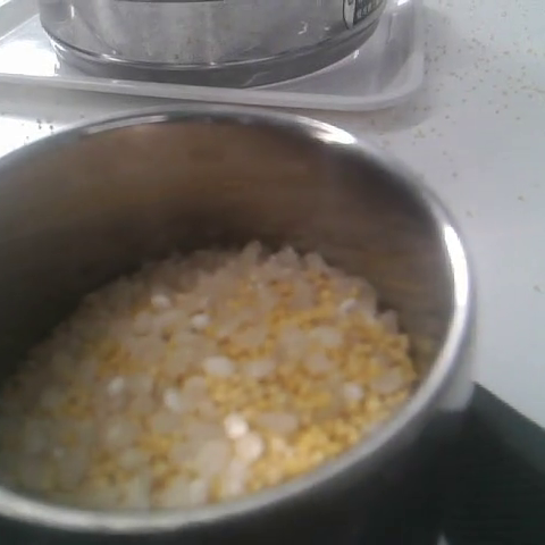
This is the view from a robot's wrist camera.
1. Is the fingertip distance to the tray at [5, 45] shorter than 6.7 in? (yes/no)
No
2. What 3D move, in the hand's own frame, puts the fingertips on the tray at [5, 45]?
Left: 5.0 in; up: 2.7 in; forward: 10.3 in
